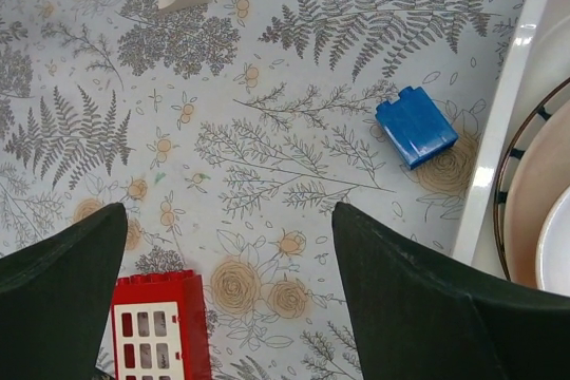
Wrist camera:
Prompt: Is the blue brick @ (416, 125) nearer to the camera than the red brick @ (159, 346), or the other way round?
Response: the blue brick

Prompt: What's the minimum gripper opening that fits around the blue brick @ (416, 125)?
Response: roughly 3 centimetres

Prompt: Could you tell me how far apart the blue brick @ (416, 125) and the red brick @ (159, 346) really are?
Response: roughly 23 centimetres

